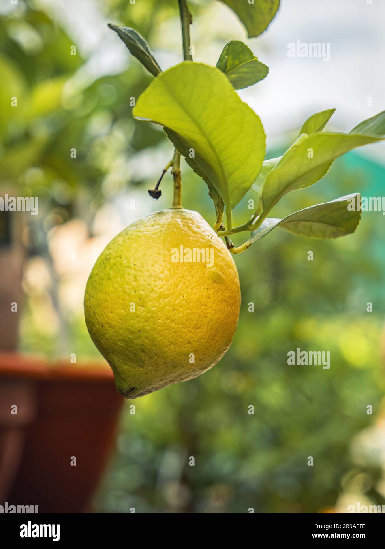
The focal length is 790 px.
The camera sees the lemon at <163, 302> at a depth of 0.353 metres.
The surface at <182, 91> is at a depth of 0.305 metres.
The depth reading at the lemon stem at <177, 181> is 0.376 metres.
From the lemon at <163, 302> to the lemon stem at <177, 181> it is 0.061 metres.
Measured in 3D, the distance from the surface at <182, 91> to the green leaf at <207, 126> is 0.024 metres.
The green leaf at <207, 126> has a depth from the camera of 0.324 metres.
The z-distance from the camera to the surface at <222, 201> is 0.359 metres.
